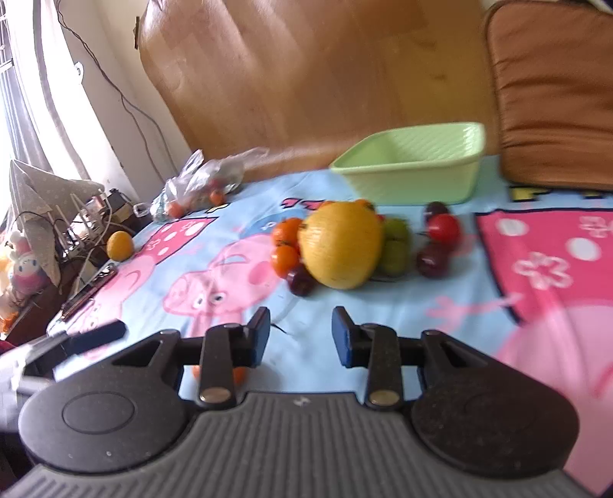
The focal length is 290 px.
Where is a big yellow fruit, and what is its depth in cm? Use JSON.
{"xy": [341, 237], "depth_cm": 18.8}
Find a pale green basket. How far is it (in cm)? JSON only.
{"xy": [413, 165], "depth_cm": 23.8}
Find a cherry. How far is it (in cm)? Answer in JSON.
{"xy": [443, 227], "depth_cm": 19.8}
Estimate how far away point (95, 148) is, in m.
0.732
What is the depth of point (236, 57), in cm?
46.6
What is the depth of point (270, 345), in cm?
20.0
